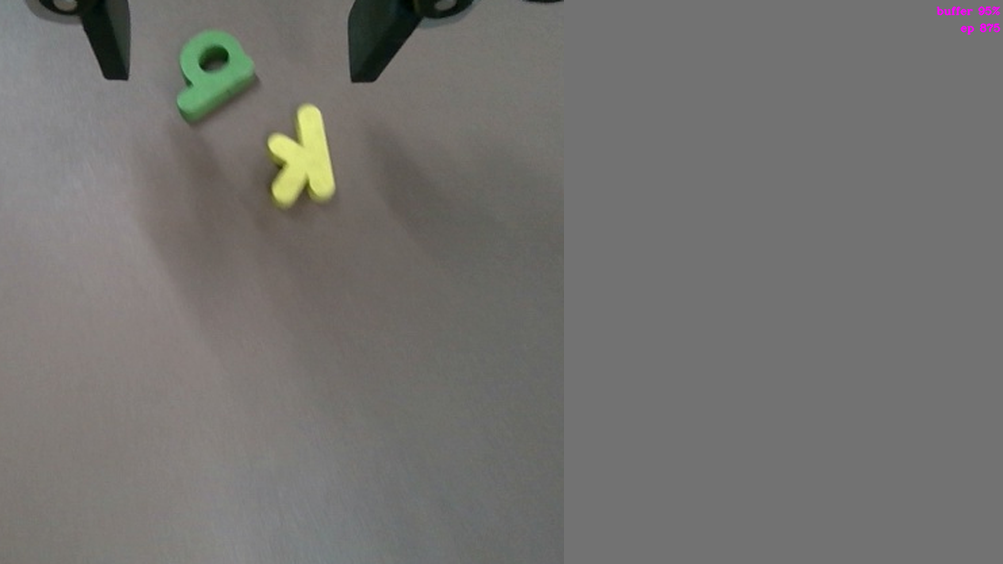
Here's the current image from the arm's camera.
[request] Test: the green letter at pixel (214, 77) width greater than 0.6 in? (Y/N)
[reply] Y
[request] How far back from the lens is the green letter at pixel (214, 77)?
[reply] The camera is 7.6 in from the green letter at pixel (214, 77).
